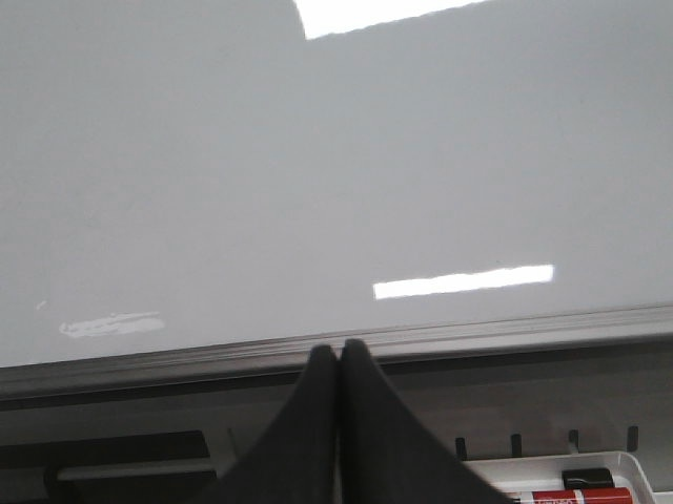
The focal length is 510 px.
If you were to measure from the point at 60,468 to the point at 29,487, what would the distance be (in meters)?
0.032

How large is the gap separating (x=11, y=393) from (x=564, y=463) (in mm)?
385

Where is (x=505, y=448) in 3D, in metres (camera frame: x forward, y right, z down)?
(0.378, 0.120, 0.152)

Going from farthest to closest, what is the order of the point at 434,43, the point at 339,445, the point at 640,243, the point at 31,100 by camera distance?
the point at 31,100 → the point at 434,43 → the point at 640,243 → the point at 339,445

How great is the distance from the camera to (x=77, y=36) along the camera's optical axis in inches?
14.79

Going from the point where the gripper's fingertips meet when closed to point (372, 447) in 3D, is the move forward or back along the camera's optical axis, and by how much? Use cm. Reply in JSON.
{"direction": "back", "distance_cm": 4.4}

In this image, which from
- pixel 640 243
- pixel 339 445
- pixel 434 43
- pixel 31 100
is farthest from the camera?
pixel 31 100

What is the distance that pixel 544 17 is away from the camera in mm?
320

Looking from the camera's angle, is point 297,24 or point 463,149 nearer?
point 463,149

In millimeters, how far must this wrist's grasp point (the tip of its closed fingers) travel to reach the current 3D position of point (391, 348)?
193

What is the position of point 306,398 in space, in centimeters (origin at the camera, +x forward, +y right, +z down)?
(8.8, -0.6, 2.7)

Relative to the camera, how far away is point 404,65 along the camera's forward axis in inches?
13.03

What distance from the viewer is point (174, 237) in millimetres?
344

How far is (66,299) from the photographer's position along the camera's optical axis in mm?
352

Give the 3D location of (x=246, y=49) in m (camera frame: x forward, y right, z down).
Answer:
(0.351, -0.064, -0.130)

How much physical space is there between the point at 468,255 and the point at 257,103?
17.1 centimetres

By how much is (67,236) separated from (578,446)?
1.273ft

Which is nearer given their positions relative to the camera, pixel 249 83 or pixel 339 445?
pixel 339 445

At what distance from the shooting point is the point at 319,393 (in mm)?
90

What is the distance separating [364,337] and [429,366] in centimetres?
4.2

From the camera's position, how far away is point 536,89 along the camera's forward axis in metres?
0.316

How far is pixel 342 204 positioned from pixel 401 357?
10.1 centimetres

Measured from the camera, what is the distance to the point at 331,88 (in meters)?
0.338

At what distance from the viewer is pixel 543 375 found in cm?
32.0

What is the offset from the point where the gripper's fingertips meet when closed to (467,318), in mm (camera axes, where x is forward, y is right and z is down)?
(188, 74, 14)

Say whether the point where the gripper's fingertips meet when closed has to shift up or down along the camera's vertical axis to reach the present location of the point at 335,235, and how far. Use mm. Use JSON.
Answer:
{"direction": "up", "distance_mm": 35}

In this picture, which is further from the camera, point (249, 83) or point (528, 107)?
point (249, 83)
